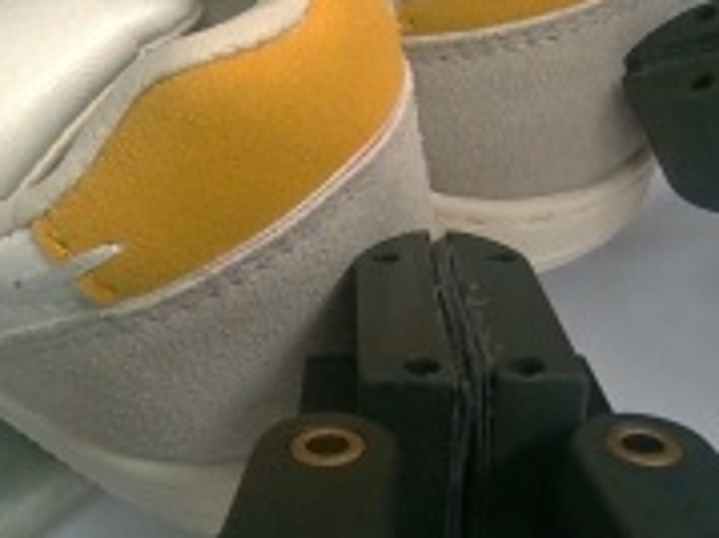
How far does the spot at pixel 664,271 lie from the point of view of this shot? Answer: Somewhere near 174mm.
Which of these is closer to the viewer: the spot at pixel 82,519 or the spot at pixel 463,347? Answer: Going with the spot at pixel 463,347.
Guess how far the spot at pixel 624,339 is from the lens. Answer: That's 165mm.
